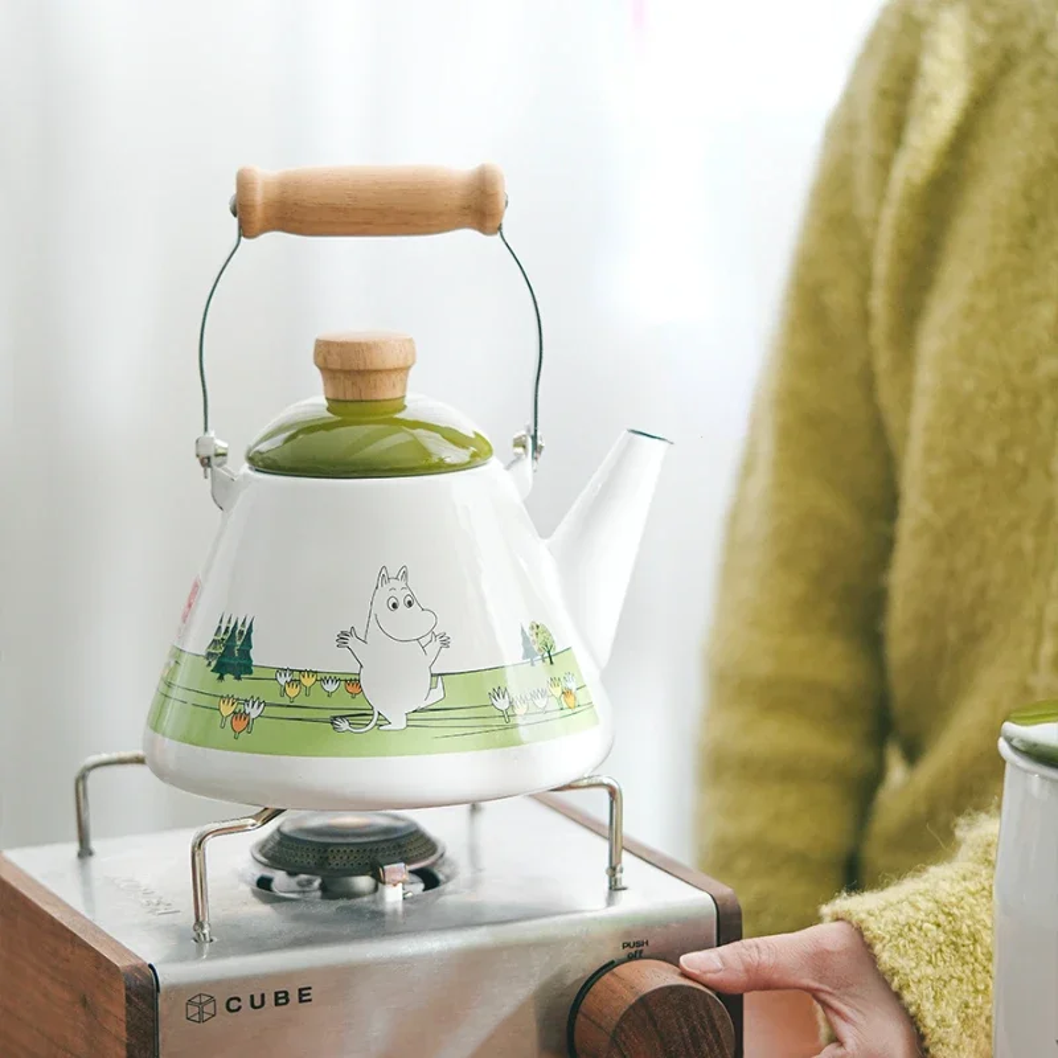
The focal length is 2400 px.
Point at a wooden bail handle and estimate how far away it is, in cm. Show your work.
Location: (369, 200)
Edge pixels: (234, 203), (504, 197)
Size in pixels = √((504 - 234)² + (203 - 197)²) = 270 px
Actual size ≈ 10.6 cm
Depth = focal length · actual size / size in pixels = 2400 · 10.6 / 270 = 94.2 cm
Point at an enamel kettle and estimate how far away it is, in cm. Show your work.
Location: (393, 568)
Edge pixels: (388, 806), (398, 171)
Size in pixels = √((398 - 388)² + (806 - 171)²) = 635 px
Actual size ≈ 24.2 cm
Depth = focal length · actual size / size in pixels = 2400 · 24.2 / 635 = 91.5 cm
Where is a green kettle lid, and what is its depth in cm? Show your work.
Location: (368, 419)
Edge pixels: (265, 427), (487, 438)
Size in pixels = √((487 - 265)² + (438 - 427)²) = 222 px
Actual size ≈ 8.7 cm
Depth = focal length · actual size / size in pixels = 2400 · 8.7 / 222 = 94.1 cm
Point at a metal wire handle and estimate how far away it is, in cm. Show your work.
Location: (536, 380)
Edge pixels: (200, 343), (541, 359)
Size in pixels = √((541 - 200)² + (359 - 343)²) = 341 px
Actual size ≈ 14.2 cm
Depth = focal length · actual size / size in pixels = 2400 · 14.2 / 341 = 99.9 cm
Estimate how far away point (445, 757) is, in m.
0.89
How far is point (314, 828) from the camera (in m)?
0.99
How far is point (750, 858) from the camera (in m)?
1.27
